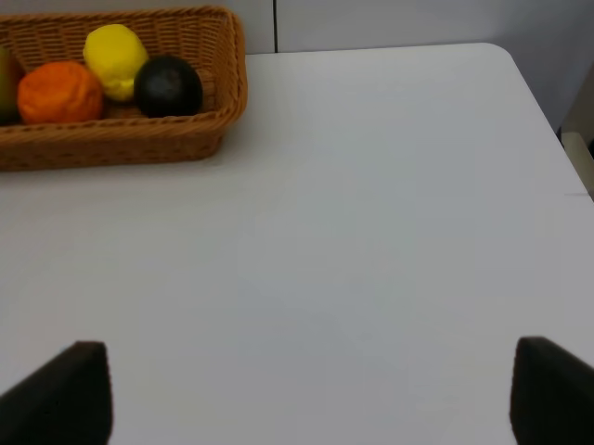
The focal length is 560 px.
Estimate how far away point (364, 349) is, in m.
0.40
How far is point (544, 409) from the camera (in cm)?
10.5
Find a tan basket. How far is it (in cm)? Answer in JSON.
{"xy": [205, 34], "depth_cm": 60.0}
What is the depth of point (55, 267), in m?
0.45
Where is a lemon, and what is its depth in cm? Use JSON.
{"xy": [114, 51], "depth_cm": 53.2}
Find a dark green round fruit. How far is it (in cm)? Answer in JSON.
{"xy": [168, 87], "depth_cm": 51.1}
